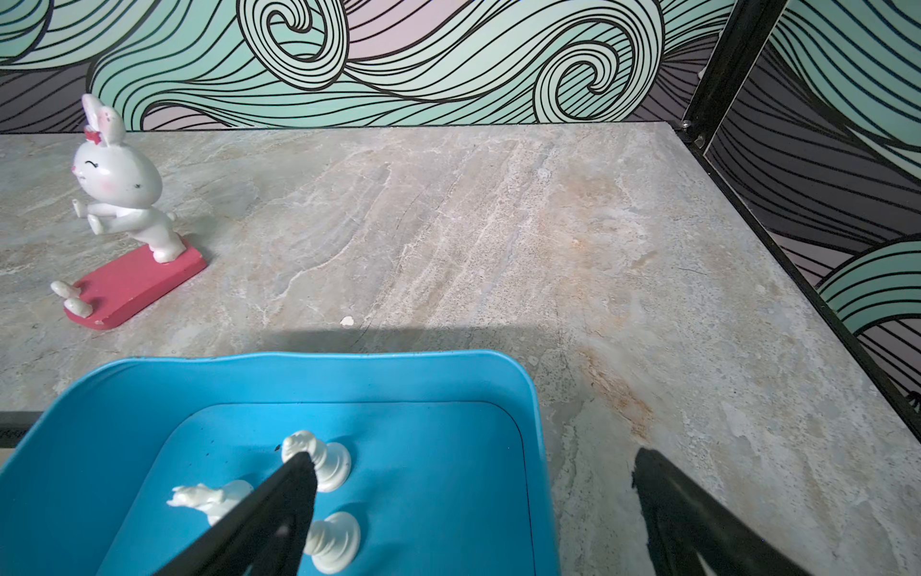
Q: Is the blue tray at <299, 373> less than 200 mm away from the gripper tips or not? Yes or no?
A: Yes.
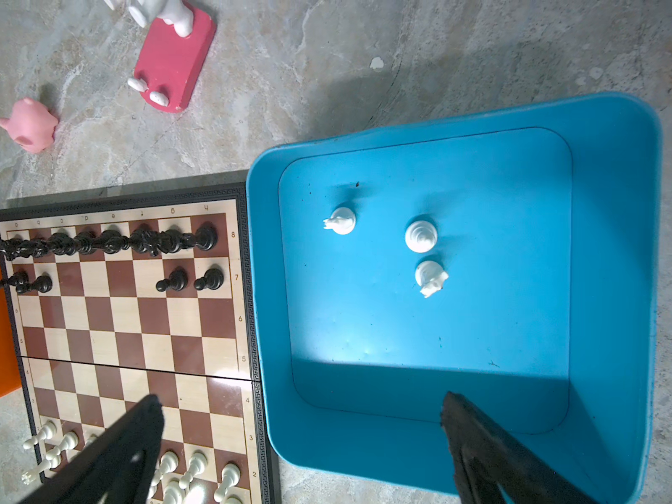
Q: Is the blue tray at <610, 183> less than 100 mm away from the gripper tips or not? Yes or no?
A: No.
